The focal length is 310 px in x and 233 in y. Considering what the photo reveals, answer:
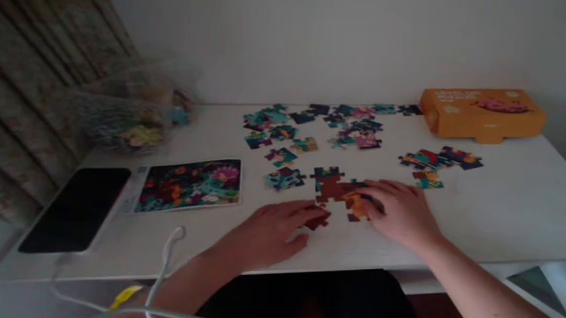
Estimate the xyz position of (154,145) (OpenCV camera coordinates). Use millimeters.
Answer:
(-226, -36, 624)

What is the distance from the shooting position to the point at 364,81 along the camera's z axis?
2.338ft

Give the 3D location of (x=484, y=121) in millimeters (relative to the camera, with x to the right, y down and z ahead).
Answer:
(410, -100, 566)

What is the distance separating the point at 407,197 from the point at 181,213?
0.343 metres

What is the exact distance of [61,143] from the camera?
566 millimetres

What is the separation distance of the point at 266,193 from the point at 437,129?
370 millimetres

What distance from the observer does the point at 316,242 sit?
17.48 inches

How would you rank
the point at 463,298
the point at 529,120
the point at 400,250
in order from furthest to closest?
the point at 529,120
the point at 400,250
the point at 463,298

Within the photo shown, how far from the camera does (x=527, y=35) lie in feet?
2.440

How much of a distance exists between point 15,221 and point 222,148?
0.305 m

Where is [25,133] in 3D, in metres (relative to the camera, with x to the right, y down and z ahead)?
(-0.325, -0.047, 0.474)

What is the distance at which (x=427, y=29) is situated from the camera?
2.362ft

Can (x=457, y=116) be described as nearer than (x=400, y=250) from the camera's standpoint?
No

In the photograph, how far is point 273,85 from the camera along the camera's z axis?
70.9 cm

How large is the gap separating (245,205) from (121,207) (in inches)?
7.31

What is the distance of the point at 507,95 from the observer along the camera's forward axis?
1.985ft

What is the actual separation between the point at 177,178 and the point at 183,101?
0.727 feet

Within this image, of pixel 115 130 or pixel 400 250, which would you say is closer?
pixel 400 250

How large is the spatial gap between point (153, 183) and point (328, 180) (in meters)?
0.296

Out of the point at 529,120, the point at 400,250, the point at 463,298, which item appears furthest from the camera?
the point at 529,120

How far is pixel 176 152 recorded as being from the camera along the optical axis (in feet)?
2.057

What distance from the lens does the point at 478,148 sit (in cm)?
55.9

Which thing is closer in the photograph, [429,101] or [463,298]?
[463,298]
